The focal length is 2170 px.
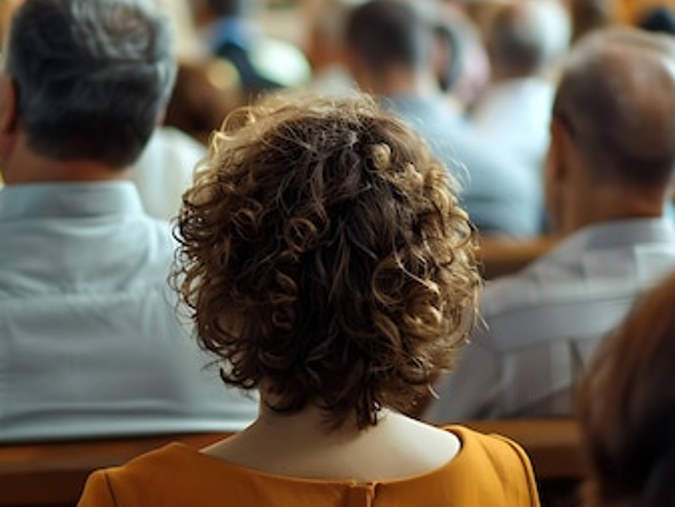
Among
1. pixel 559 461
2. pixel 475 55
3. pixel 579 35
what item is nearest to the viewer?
pixel 559 461

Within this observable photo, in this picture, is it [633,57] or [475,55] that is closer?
[633,57]

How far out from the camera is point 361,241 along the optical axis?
194 cm

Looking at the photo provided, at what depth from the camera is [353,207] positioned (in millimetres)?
1951

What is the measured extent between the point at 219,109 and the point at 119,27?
237cm

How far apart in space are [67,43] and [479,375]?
0.78 m

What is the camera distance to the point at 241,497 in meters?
1.89

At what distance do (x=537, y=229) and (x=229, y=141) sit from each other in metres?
4.31

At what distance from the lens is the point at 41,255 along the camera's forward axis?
2979 millimetres

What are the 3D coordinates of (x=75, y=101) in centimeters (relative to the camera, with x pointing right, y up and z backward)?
(-38, 22, -315)

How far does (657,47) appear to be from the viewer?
12.1ft

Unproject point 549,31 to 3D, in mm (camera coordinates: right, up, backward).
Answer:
(820, 859, -8390)

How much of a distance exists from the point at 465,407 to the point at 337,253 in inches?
52.4

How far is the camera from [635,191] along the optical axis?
337 cm

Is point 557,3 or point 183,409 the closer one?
point 183,409

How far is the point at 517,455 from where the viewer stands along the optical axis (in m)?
2.04

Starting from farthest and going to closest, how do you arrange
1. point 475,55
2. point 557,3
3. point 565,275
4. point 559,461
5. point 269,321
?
point 557,3
point 475,55
point 565,275
point 559,461
point 269,321

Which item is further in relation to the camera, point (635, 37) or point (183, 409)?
point (635, 37)

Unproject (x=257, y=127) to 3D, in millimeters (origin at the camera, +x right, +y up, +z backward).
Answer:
(-74, 117, -2005)

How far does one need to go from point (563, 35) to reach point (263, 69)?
141 cm

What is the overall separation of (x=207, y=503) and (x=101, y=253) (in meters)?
1.16

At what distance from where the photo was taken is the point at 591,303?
324 centimetres

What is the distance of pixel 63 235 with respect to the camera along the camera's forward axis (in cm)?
301
